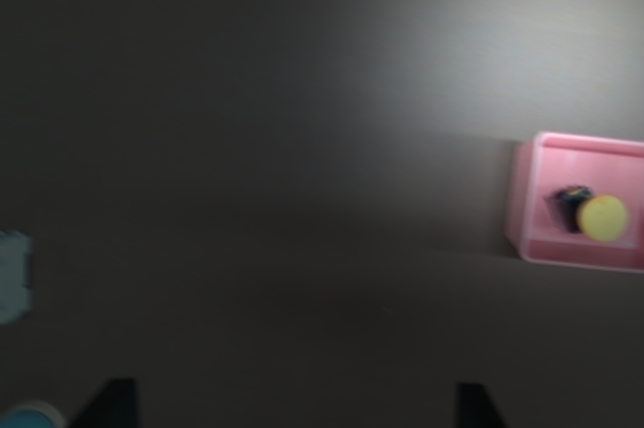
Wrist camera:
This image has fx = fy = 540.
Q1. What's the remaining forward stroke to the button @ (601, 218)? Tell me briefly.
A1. About 27.5 centimeters, forward only.

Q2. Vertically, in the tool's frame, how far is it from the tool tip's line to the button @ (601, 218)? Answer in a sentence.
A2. I'd say 1.2 centimeters up.

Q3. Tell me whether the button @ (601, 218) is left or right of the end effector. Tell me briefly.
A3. right

